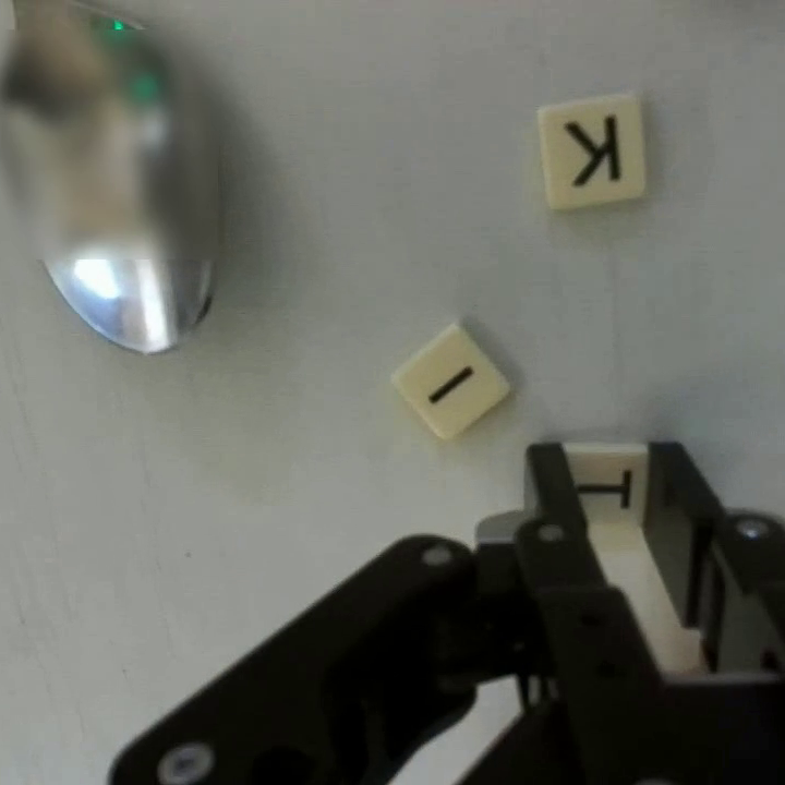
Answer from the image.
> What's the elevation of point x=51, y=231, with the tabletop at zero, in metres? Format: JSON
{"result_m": 0.021}
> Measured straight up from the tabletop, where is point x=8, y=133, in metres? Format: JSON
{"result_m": 0.018}
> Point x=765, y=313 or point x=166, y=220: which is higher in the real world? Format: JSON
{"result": "point x=166, y=220"}
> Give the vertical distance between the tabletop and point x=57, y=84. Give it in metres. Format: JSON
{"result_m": 0.018}
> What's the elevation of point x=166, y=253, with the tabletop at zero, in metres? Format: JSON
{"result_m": 0.023}
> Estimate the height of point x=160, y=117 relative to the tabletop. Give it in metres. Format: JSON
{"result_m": 0.018}
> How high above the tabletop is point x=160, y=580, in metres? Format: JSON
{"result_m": 0.000}
